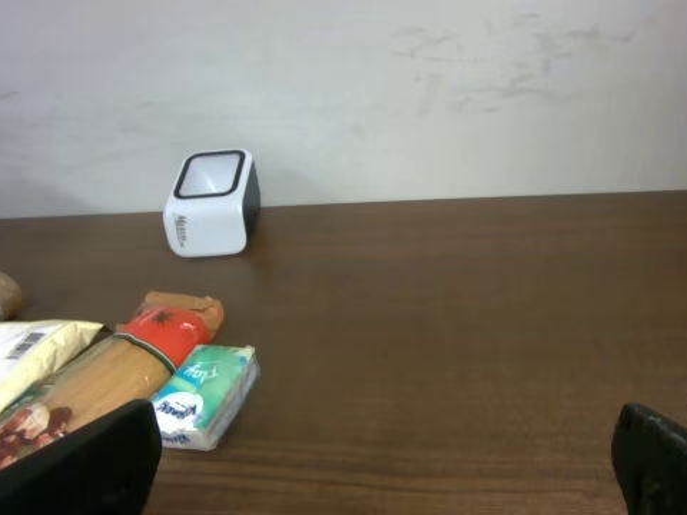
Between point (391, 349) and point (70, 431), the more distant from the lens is point (391, 349).
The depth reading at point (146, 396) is 33.8 centimeters.
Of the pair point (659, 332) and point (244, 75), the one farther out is point (244, 75).
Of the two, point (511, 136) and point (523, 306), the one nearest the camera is point (523, 306).
